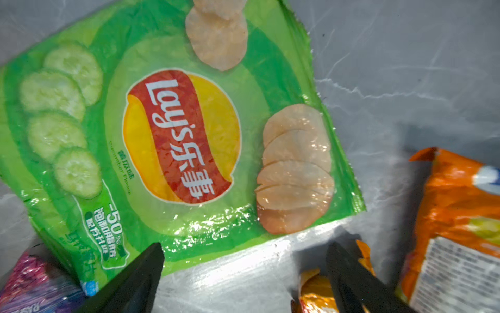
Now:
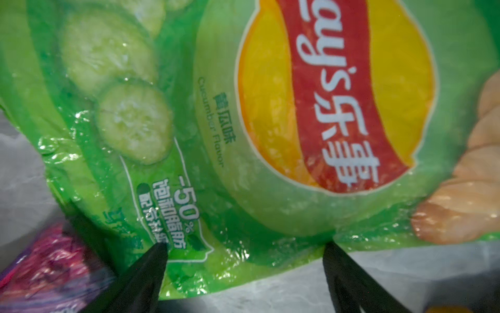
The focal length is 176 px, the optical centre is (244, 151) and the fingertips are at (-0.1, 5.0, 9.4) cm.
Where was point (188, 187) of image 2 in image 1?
[115, 210]
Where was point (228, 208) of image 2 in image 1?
[136, 223]
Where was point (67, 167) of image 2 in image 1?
[40, 207]
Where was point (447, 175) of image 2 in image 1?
[255, 185]
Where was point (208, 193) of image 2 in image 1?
[125, 214]
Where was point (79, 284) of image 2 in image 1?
[42, 287]
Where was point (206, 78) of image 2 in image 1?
[112, 142]
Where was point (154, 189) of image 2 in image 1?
[95, 215]
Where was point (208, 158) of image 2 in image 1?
[123, 190]
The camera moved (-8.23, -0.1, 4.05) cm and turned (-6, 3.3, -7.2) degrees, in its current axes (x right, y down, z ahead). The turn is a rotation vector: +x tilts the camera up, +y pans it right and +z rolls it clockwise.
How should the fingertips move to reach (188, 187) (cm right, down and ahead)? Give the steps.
Match in image 1: (115, 210)
Lens distortion: small
Without the rotation = (115, 210) rotated by (6, -3.3, 7.2) degrees = (97, 175)
Disparity in x = 97 - 188 = -91 px
Pixels from centre = 97 - 244 = -147 px
Depth = (focal length * move right - pixels from centre * move ahead) / disparity = (176 * (-8.23) - (-147) * 4.05) / (-91) = (-1448.48 - (-595.35)) / (-91) = -853.13 / (-91) = 9.4 cm
Right of the camera = (x - centre x) * depth / focal length = (188 - 244) * 9.4 / 176 = -3.0 cm
Down from the camera = (y - centre y) * depth / focal length = (187 - 151) * 9.4 / 176 = 1.9 cm
Offset = (right, down, depth) - fingertips = (-3.0, 1.9, 9.4) - (-0.1, 5.0, 9.4) = (-2.9, -3.1, 0.0) cm
If I closed now, would that point be between the fingertips? no
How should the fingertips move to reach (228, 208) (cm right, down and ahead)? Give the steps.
Match in image 1: (136, 223)
Lens distortion: small
Without the rotation = (136, 223) rotated by (6, -3.3, 7.2) degrees = (118, 190)
Disparity in x = 118 - 228 = -110 px
Pixels from centre = 118 - 244 = -126 px
Depth = (focal length * move right - pixels from centre * move ahead) / disparity = (176 * (-8.23) - (-126) * 4.05) / (-110) = (-1448.48 - (-510.3)) / (-110) = -938.18 / (-110) = 8.5 cm
Right of the camera ~ -0.8 cm
Down from the camera ~ 2.6 cm
Offset = (right, down, depth) - fingertips = (-0.8, 2.6, 8.5) - (-0.1, 5.0, 9.4) = (-0.7, -2.4, -0.9) cm
If I closed now, would that point be between the fingertips? no
